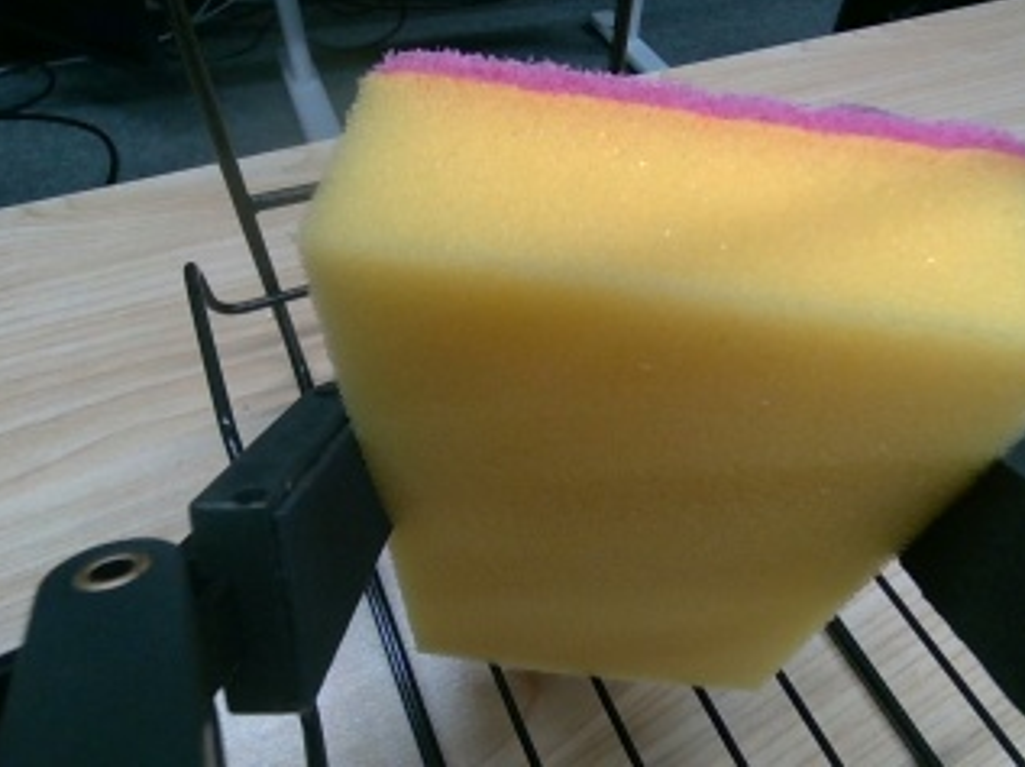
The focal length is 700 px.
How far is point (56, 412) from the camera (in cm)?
20.9
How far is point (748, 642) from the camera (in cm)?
10.2
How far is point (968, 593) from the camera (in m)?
0.076
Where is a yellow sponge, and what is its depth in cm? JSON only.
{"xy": [674, 393], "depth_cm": 5.9}
